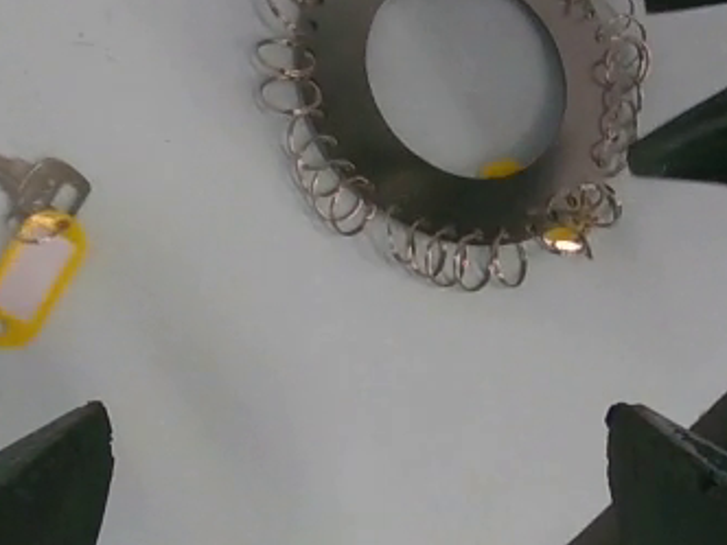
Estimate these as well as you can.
In 3D, how far are the fingertips from the shiny metal key at (38, 187)? Measure in m. 0.181 m
Distance of the yellow key at (29, 281) from the lens? Measure in m. 0.275 m
Please say if the yellow key at (29, 281) is on the left or right of the tool. left
